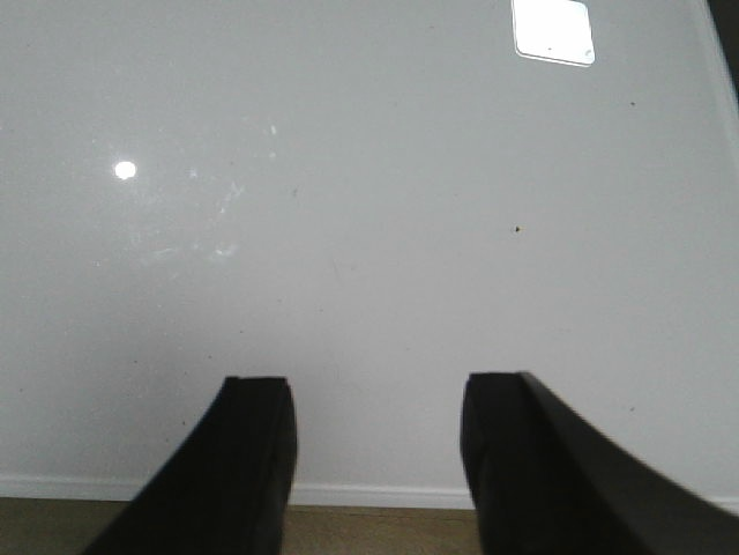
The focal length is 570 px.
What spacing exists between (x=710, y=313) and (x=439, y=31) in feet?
0.920

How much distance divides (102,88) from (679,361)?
16.04 inches

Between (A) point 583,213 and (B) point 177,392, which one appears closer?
(B) point 177,392

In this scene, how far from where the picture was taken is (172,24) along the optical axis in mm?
399

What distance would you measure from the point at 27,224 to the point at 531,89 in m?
0.354

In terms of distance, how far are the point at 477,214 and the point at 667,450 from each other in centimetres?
18.2

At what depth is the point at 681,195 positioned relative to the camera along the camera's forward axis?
1.375 feet

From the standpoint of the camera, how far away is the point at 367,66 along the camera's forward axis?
0.416m

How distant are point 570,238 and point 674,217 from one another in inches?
3.40

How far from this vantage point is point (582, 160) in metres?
0.416

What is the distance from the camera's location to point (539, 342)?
0.352 metres

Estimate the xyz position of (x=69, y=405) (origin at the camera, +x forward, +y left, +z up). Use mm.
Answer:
(292, 150, -72)

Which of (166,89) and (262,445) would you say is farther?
(166,89)

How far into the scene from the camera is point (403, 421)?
318 mm

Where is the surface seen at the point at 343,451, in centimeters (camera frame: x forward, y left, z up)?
(30.6, 1.2, -10.0)

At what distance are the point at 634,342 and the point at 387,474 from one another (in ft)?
0.591

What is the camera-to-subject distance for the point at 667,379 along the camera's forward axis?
0.357 m

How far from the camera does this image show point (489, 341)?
0.346 meters

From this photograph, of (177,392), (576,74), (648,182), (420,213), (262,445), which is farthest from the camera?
(576,74)

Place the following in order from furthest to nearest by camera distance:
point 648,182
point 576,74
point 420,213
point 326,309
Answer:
1. point 576,74
2. point 648,182
3. point 420,213
4. point 326,309

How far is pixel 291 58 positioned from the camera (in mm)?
406

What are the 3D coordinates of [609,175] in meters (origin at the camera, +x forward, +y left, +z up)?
(0.415, -0.176, 0.065)

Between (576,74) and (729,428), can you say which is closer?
(729,428)
